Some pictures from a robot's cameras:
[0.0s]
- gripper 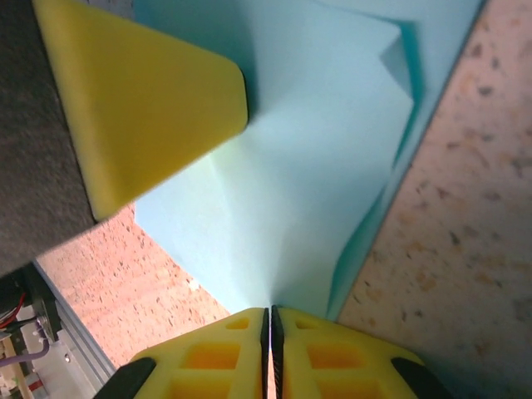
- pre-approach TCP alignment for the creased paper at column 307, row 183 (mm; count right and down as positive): (8, -44)
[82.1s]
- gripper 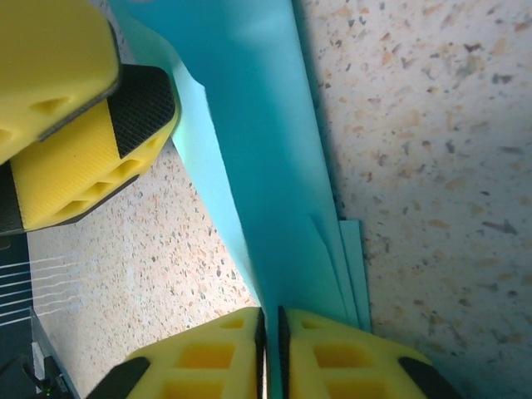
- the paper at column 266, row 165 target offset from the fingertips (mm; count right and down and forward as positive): (-2, -41, 18)
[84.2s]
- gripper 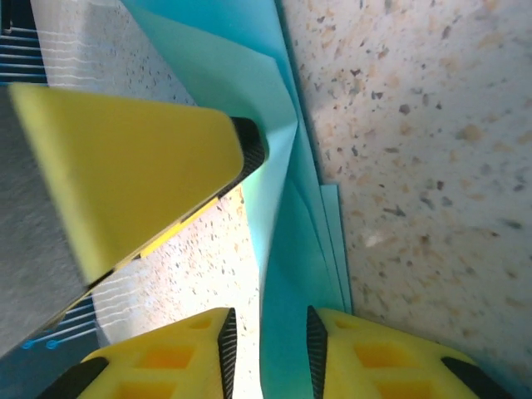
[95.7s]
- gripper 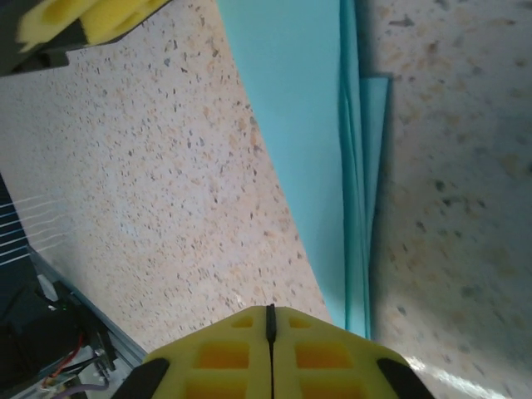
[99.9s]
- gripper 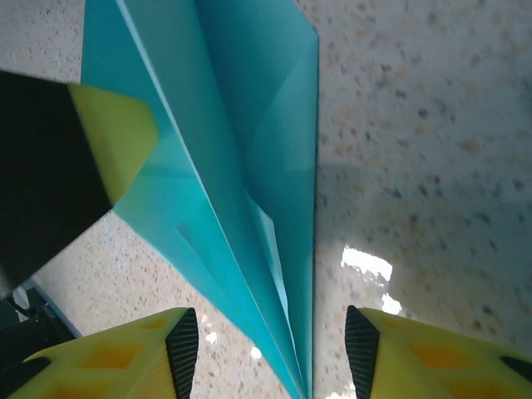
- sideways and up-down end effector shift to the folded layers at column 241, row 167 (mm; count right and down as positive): (-11, -30)
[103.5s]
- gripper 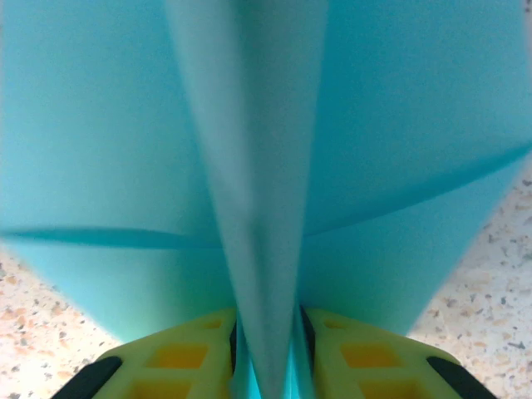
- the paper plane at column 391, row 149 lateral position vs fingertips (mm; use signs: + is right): 28
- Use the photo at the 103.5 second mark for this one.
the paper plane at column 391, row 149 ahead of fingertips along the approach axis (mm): 7
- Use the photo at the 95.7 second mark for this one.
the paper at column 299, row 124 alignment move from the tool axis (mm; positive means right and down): (8, -50)
